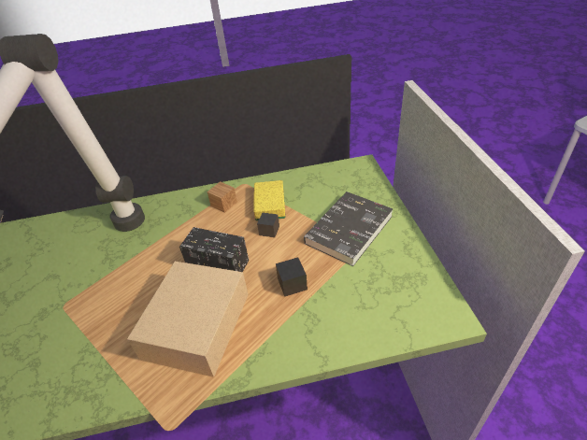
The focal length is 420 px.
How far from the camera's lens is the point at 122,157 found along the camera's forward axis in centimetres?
127.0

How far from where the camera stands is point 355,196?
1.002 m

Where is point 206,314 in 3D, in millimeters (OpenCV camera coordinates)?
(-151, 164, 728)

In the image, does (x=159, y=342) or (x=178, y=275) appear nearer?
(x=159, y=342)

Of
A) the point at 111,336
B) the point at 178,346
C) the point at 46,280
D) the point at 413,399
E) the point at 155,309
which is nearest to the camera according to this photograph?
the point at 178,346

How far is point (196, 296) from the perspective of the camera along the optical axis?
757 millimetres

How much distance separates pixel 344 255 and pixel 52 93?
2.029 ft

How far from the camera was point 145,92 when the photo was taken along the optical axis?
3.788 ft

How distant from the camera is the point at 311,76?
1.226m

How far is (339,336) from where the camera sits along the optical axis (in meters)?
0.758

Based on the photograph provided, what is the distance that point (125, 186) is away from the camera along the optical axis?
948 mm

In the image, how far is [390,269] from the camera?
2.833 ft

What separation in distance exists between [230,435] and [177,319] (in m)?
0.915

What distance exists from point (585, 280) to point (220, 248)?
5.614ft

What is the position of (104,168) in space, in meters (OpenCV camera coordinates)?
(-0.400, -0.109, 0.885)

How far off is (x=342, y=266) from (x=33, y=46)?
2.198ft

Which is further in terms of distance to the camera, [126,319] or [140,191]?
[140,191]

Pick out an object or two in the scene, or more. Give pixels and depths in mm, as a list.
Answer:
- sponge (269, 199): 1006 mm
- book (349, 228): 925 mm
- box (215, 249): 837 mm
